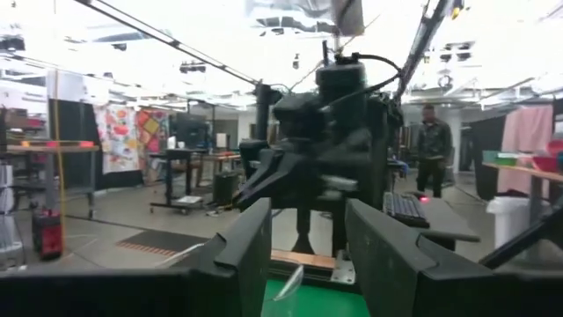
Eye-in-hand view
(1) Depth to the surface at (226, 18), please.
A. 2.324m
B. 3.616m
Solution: B. 3.616m
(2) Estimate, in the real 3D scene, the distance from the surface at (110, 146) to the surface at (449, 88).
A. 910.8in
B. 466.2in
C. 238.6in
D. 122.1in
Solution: C. 238.6in
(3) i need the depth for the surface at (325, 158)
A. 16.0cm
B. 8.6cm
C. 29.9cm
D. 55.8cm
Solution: C. 29.9cm
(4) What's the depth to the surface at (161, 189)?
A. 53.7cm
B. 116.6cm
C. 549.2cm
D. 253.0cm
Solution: C. 549.2cm
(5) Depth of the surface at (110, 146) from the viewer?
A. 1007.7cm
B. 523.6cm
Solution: B. 523.6cm
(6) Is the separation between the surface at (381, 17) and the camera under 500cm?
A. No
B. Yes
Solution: B. Yes
